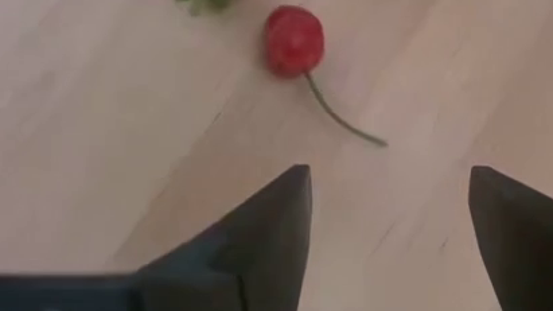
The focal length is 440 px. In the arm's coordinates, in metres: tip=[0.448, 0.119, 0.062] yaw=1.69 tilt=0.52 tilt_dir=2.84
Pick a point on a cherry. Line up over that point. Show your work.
Cherry: at (292, 37)
Going straight down, the gripper lands at: (328, 182)
Error right in the image ≈ -0.018 m
Error up in the image ≈ 0.052 m
Image right, in the arm's axes = (cos(yaw), sin(yaw)) = (cos(1.69), sin(1.69)) = (-0.119, 0.993)
Image up, in the arm's axes = (-sin(yaw), cos(yaw)) = (-0.993, -0.119)
Move = error right × image right + error up × image up = -0.018 × (-0.119, 0.993) + 0.052 × (-0.993, -0.119) = (-0.049, -0.024) m
New position = tip + move = (0.448, 0.119) + (-0.049, -0.024) = (0.399, 0.095) m
Distance to move = √((-0.049)² + (-0.024)²) = 0.055 m
Lined up already (within 0.02 m)? 0.055 ≥ 0.02, so no
